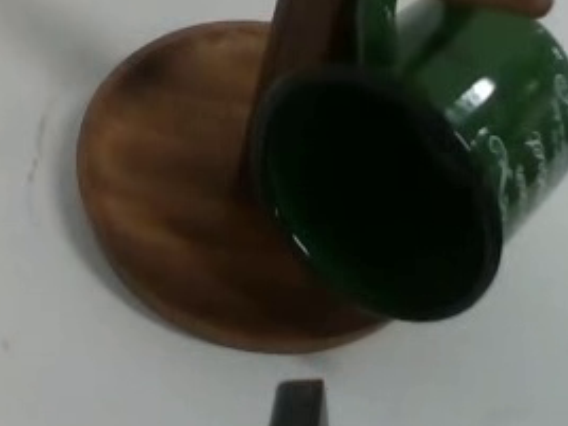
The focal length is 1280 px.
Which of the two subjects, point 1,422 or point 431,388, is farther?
point 431,388

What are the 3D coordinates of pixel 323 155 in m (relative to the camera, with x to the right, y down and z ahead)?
(0.013, -0.019, 0.430)

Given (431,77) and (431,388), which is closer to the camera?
(431,77)

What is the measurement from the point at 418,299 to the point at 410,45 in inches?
3.27

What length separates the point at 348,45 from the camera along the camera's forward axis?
409 mm

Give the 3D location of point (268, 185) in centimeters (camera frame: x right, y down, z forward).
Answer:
(-0.5, -0.9, 42.3)

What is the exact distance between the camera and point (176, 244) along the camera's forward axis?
46.8 centimetres

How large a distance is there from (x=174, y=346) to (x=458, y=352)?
0.107 m

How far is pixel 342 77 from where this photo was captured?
377 millimetres

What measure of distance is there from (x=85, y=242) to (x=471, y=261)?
156 millimetres

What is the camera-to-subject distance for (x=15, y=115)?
50.0cm

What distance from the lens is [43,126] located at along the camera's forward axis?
499 mm

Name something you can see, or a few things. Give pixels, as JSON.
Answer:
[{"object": "green mug", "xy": [427, 157]}]

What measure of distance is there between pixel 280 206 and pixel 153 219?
67 mm

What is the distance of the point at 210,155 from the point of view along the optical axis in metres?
0.492

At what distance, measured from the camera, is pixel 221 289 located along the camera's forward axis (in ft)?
1.516

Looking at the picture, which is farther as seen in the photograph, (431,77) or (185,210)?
(185,210)

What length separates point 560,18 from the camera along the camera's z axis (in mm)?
589
